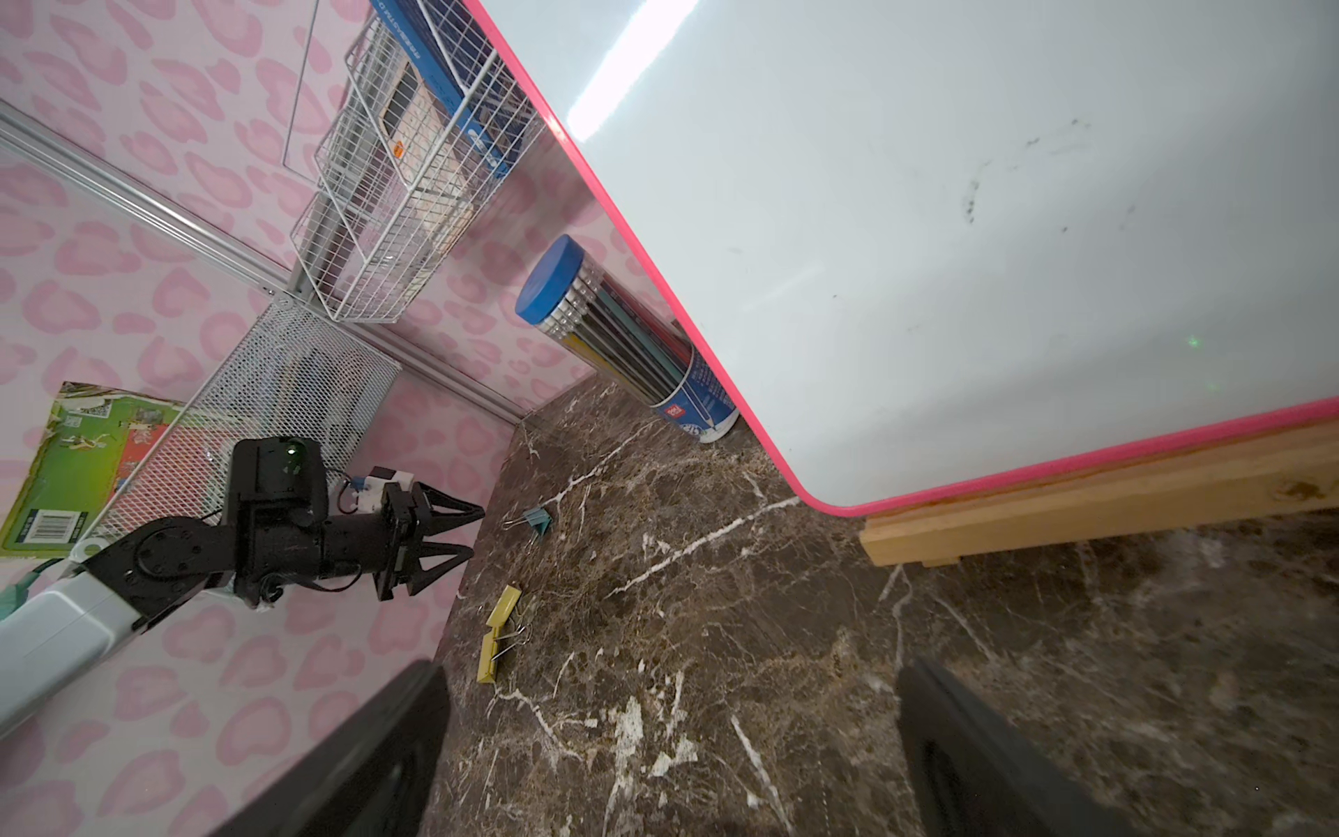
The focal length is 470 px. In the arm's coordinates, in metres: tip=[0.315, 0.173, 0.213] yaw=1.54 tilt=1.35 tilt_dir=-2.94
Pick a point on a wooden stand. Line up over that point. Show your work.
Wooden stand: at (1029, 510)
Going straight down, the gripper lands at: (1015, 811)
Gap right in the image ≈ 0.064 m
Gap up in the image ≈ 0.077 m
Image right, in the arm's axes = (cos(yaw), sin(yaw)) = (cos(1.54), sin(1.54)) = (0.031, 1.000)
Image up, in the arm's axes = (-sin(yaw), cos(yaw)) = (-1.000, 0.031)
Move = gap right × image right + gap up × image up = 0.064 × (0.031, 1.000) + 0.077 × (-1.000, 0.031) = (-0.075, 0.066) m
Goal = tip + move = (0.315, 0.173) + (-0.075, 0.066) = (0.240, 0.239) m
Length of the move = √((-0.075)² + 0.066²) = 0.100 m
Lined up already (within 0.02 m)? 0.100 ≥ 0.02, so no
